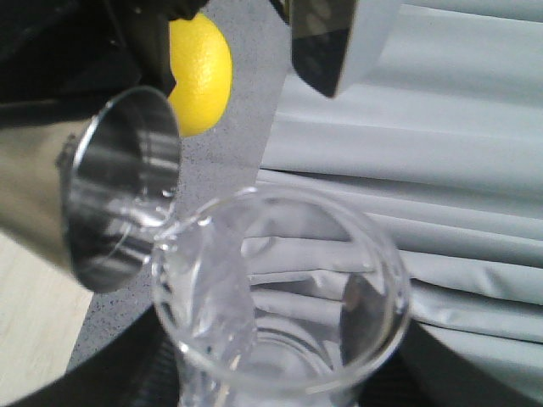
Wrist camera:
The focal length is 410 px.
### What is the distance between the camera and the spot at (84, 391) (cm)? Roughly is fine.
Around 6 cm.

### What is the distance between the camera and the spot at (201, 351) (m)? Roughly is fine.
Around 0.08 m.

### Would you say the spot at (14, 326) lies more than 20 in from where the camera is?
No.

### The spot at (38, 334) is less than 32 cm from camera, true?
Yes.

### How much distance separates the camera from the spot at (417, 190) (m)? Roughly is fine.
Around 0.65 m.

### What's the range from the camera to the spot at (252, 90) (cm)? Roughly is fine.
Around 58 cm.

